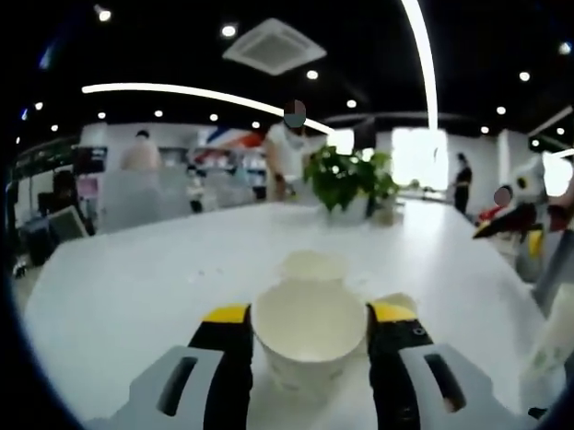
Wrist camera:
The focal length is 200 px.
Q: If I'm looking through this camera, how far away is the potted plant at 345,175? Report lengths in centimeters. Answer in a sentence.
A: Seen from the camera, the potted plant at 345,175 lies at a depth of 64.6 centimeters.
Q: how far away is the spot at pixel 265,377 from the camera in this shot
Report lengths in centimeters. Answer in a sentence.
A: Seen from the camera, the spot at pixel 265,377 lies at a depth of 13.2 centimeters.
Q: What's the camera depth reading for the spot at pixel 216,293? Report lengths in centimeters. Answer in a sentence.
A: From the lens, the spot at pixel 216,293 is about 27.4 centimeters away.
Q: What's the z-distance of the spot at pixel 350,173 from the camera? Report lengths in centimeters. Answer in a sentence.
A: Seen from the camera, the spot at pixel 350,173 lies at a depth of 62.2 centimeters.
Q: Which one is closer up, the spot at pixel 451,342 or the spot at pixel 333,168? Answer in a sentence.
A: Between the spot at pixel 451,342 and the spot at pixel 333,168, the lens is nearest to the spot at pixel 451,342.
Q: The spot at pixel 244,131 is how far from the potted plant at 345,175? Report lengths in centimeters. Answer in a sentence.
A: The distance from the potted plant at 345,175 to the spot at pixel 244,131 is 583.3 centimeters.
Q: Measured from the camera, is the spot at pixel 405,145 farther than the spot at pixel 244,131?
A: No
